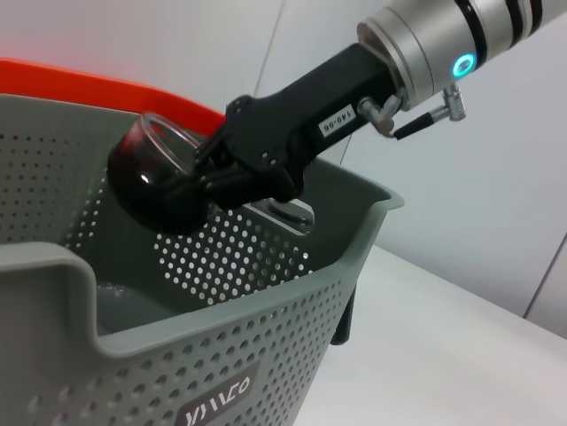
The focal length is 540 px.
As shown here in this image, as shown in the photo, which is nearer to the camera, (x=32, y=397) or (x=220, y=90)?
(x=32, y=397)

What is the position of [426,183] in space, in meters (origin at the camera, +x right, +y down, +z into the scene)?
(0.260, -0.059, 0.947)

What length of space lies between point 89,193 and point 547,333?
0.703 meters

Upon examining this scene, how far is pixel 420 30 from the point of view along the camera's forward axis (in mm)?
311

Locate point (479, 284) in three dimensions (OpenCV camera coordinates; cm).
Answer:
(34.7, 11.6, 93.5)

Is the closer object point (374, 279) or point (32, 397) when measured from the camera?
point (32, 397)

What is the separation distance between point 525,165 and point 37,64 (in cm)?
75.5

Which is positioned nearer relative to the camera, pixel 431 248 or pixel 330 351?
pixel 330 351

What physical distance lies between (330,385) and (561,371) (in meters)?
0.384

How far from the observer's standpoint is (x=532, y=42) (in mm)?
848

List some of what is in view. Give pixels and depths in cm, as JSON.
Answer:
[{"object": "teacup", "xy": [160, 186], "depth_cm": 36.4}, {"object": "bin", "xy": [205, 356], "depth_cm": 22.1}]

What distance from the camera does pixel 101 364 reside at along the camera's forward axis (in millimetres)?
169

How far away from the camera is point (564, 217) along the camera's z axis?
868mm

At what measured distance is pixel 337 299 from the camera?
1.123 feet

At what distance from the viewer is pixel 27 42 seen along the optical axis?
1.257ft

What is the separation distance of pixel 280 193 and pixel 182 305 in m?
0.194

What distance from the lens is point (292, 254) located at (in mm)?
432

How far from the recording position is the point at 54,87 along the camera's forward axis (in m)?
0.400
